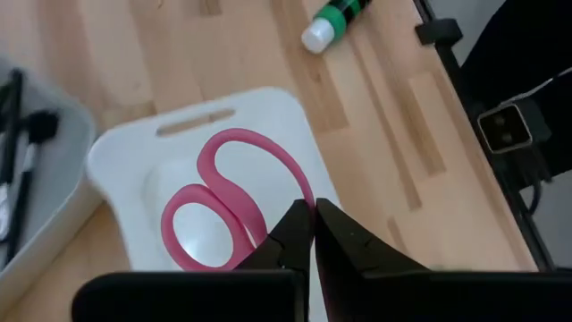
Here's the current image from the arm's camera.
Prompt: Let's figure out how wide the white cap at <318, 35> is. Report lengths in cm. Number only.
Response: 3.2

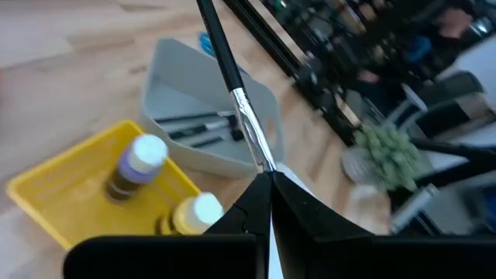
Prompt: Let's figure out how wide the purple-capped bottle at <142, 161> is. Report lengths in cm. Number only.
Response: 3.2

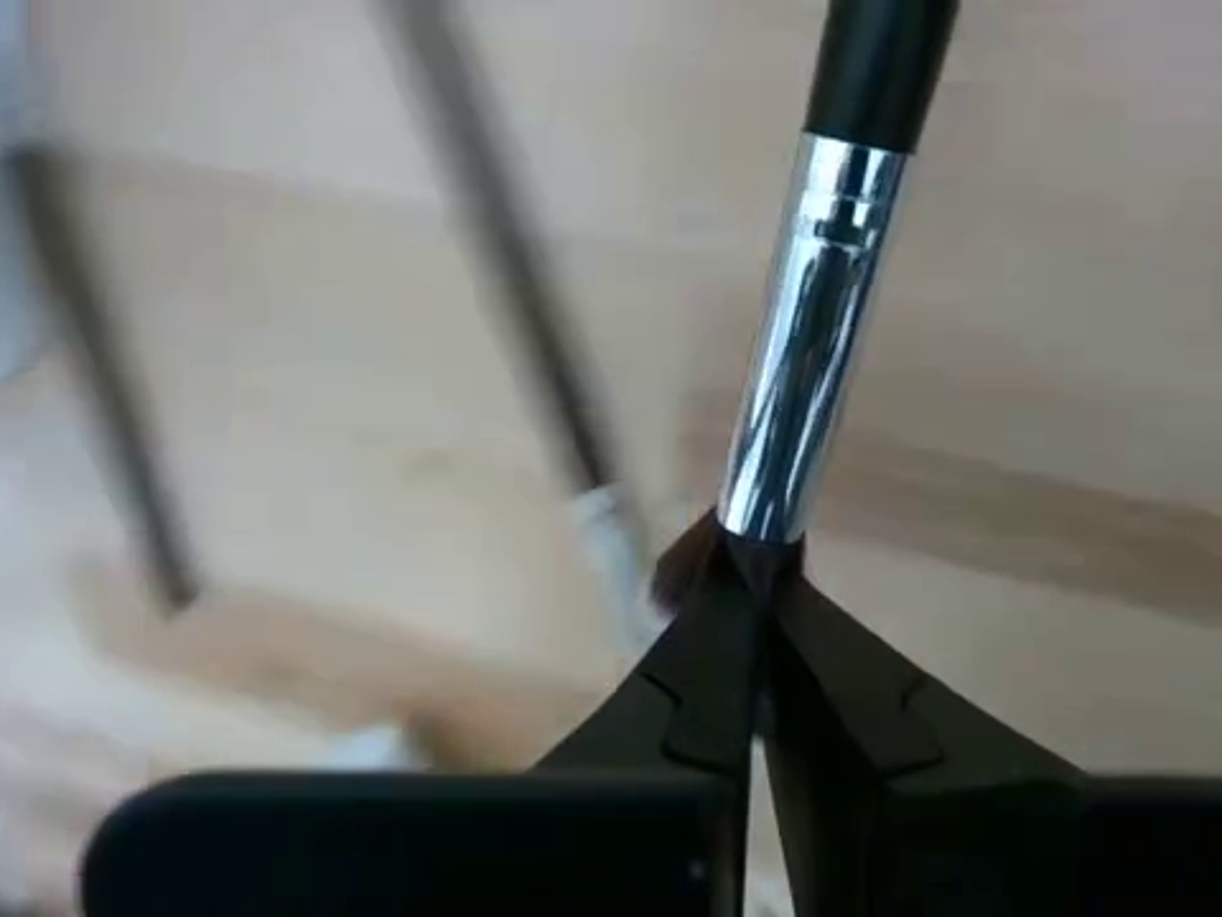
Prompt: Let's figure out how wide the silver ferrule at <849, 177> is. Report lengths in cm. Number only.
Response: 1.0

